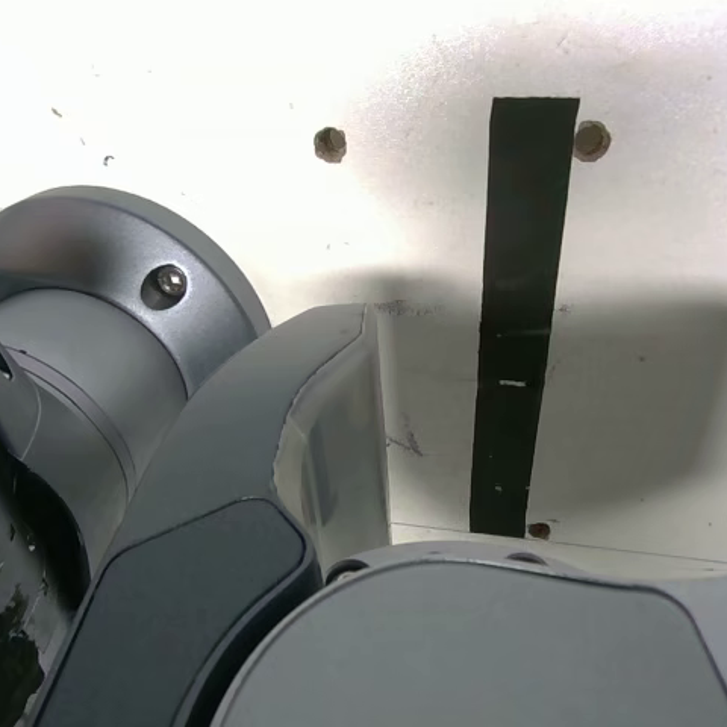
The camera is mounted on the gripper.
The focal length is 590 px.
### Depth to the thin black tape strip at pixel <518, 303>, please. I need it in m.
That's 0.167 metres.

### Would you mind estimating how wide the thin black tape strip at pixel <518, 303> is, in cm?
Just about 2.0 centimetres.

